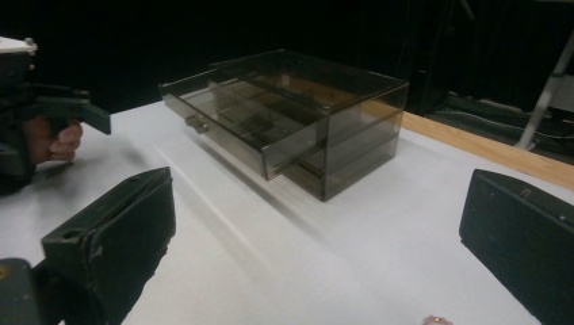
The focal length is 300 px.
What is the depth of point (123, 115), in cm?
53.6
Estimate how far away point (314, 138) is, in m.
0.27
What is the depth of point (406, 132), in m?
0.44
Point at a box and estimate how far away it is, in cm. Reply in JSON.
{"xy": [302, 113], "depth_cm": 29.6}
